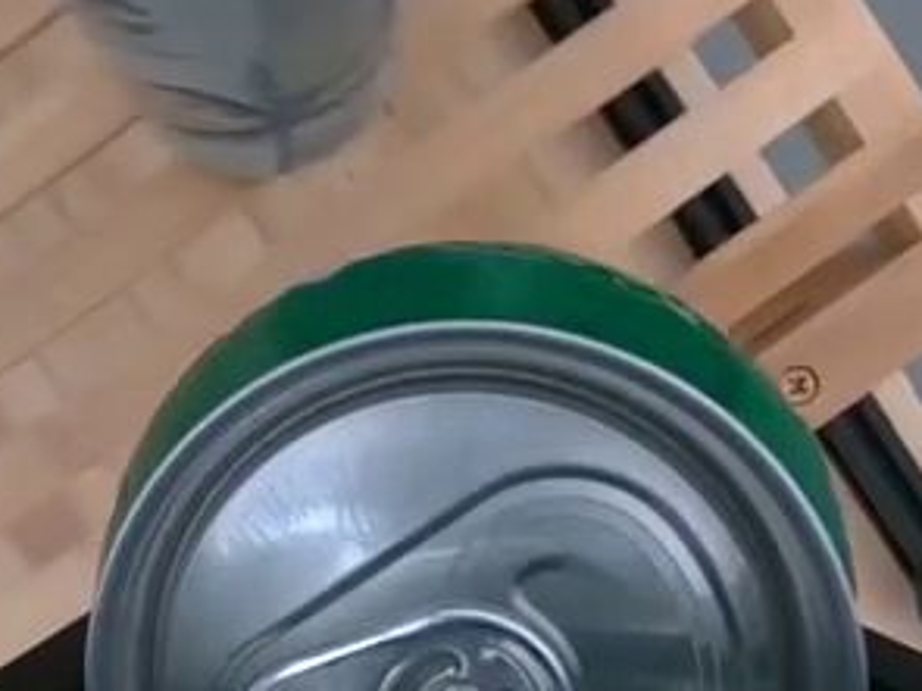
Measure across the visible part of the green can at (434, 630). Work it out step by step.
Actual size ~ 6.1 cm
Endpoints: (89, 630), (861, 630)
Size in the image = 861 - 89 = 772 px
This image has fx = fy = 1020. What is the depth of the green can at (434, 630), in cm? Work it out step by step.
Depth = focal length * actual size / size in the image = 1020 * 6.1 / 772 = 8.1 cm
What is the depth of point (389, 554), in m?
0.081
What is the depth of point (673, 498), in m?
0.079
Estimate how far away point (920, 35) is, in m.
1.144
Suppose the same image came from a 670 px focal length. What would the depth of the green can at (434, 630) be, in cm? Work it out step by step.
Depth = focal length * actual size / size in the image = 670 * 6.1 / 772 = 5.3 cm
